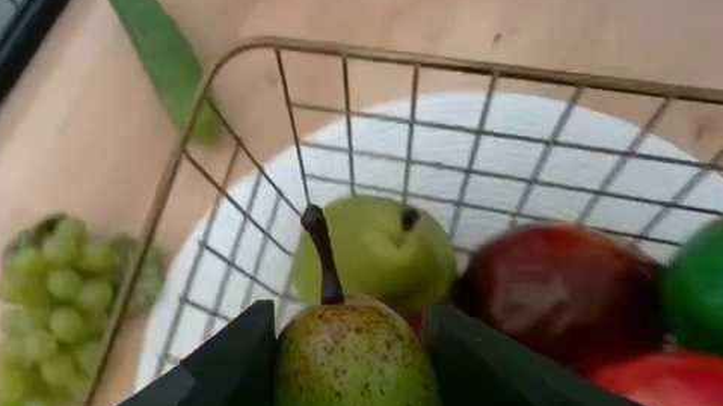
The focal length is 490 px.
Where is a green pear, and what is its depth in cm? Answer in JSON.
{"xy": [388, 237], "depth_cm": 19.4}
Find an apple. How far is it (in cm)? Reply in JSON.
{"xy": [557, 286], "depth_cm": 19.7}
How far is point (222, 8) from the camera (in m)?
0.370
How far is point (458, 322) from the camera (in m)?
0.092
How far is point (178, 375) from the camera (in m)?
0.072
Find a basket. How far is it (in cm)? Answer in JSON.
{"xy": [363, 133], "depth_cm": 31.5}
